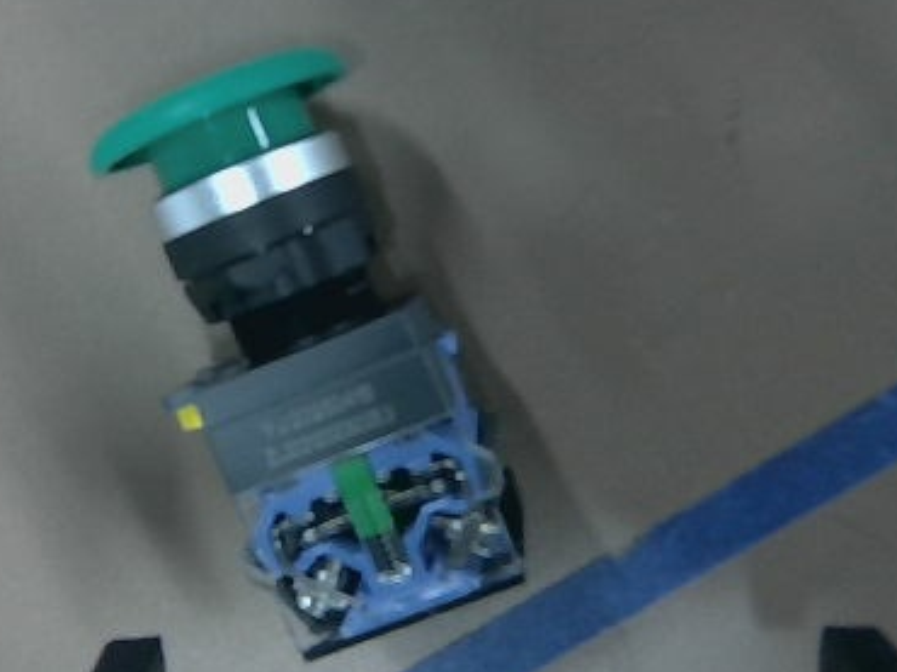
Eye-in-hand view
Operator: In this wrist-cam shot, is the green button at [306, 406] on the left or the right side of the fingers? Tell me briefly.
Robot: Confirmed: left.
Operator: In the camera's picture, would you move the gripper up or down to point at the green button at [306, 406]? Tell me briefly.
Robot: Up, in its own frame.
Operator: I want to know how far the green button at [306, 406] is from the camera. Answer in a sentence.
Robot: The depth is 161 mm.
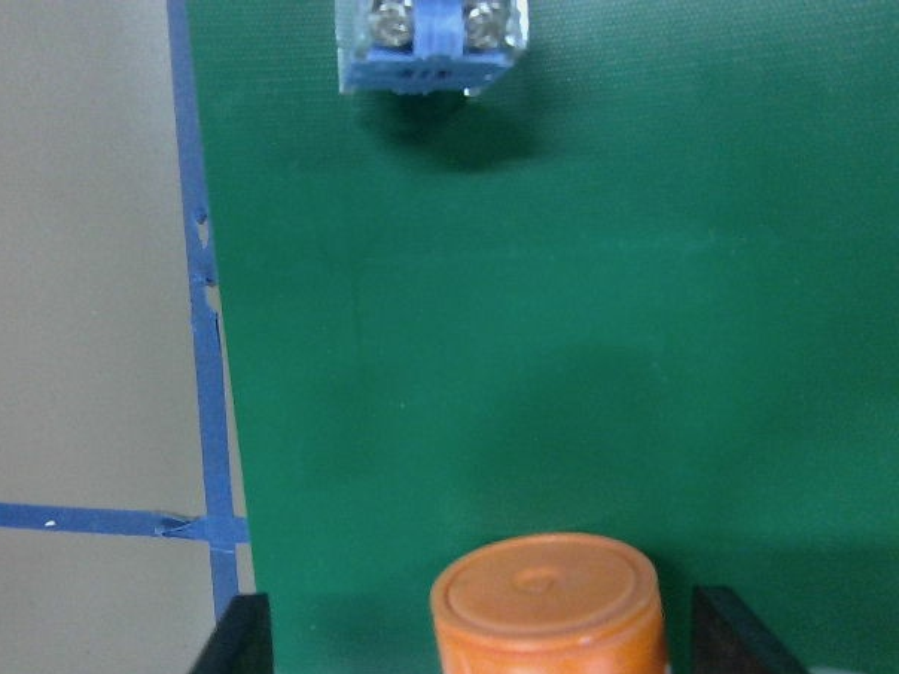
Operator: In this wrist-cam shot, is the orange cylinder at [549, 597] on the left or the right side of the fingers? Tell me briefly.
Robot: Confirmed: right.
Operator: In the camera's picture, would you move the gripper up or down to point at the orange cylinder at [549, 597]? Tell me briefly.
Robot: Up, in its own frame.
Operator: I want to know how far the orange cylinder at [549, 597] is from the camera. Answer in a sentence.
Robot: The depth is 142 mm.
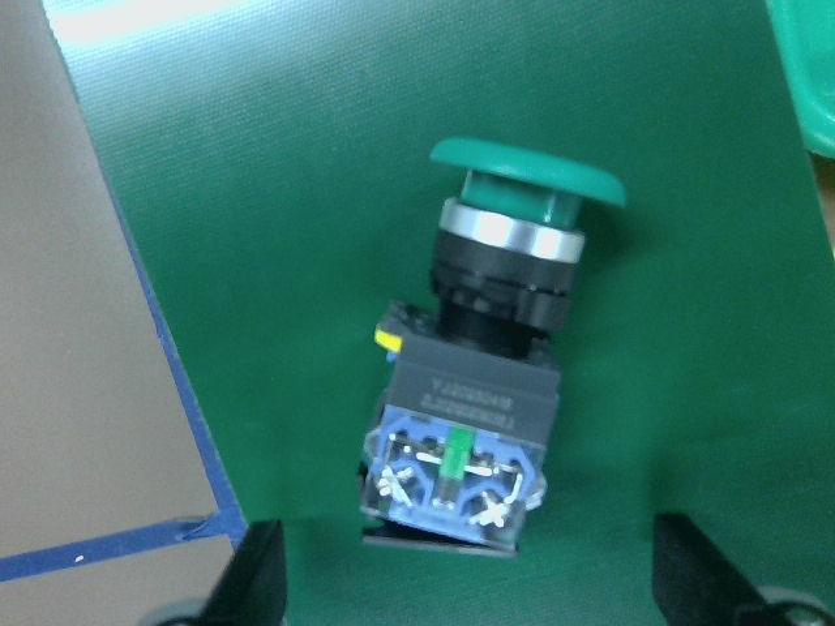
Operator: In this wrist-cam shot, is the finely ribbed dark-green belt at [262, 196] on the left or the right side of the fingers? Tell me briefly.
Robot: Confirmed: left.
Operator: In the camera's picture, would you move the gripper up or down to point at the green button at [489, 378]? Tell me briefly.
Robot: Up, in its own frame.
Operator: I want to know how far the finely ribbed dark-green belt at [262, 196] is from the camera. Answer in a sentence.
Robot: The depth is 138 mm.
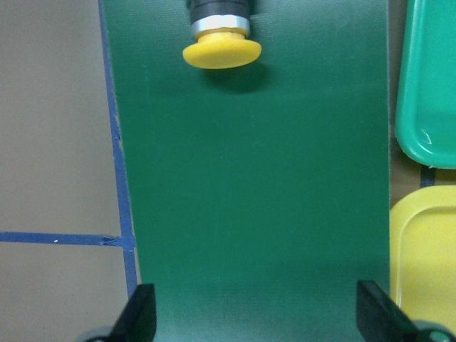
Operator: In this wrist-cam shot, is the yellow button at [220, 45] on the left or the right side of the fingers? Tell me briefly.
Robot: Confirmed: left.
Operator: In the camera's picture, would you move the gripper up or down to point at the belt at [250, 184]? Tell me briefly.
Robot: Up, in its own frame.
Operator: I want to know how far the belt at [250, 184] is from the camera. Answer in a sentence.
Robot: The depth is 188 mm.
